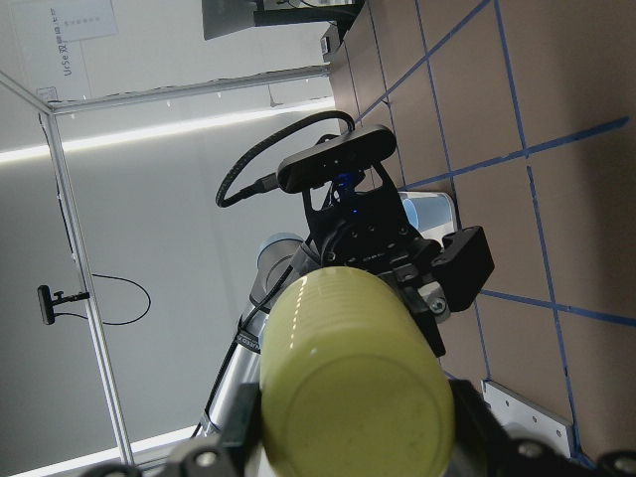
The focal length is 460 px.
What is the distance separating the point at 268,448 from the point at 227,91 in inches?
68.45

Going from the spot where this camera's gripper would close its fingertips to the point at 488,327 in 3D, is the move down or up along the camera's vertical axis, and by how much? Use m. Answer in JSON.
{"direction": "down", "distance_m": 0.118}

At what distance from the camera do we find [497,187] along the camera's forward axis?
30.87 inches

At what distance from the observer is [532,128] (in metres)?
0.668

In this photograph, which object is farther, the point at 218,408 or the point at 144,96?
the point at 144,96

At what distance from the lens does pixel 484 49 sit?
73.7 cm

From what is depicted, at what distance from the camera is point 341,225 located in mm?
319

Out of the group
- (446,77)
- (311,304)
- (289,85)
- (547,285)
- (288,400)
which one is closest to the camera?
(288,400)

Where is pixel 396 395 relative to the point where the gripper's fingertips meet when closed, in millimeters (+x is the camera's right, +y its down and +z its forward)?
(10, -13, -27)

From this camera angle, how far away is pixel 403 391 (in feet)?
0.436

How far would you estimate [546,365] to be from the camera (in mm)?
756

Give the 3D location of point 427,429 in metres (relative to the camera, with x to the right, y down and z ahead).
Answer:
(0.031, 0.055, 0.133)

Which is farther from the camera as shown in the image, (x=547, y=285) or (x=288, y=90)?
(x=288, y=90)

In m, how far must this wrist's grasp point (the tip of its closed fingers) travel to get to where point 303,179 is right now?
0.188

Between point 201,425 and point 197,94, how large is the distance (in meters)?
1.284

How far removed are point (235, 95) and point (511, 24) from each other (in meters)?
1.238

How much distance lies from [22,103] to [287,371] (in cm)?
191.1

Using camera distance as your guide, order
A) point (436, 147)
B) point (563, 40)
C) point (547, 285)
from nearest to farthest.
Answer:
point (563, 40) → point (547, 285) → point (436, 147)

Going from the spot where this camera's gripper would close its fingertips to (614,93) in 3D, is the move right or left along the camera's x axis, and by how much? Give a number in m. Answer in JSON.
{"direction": "right", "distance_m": 0.323}

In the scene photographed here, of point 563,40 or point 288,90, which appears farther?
point 288,90

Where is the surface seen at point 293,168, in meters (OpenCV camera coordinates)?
(-0.018, -0.048, 0.316)

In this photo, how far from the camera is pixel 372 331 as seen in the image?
13.7cm

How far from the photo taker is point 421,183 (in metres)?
1.070

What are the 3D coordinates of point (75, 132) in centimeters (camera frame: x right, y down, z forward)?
(-86.8, -37.6, 163.5)

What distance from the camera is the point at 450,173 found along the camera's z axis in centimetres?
93.1

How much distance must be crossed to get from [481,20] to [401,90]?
0.346 meters
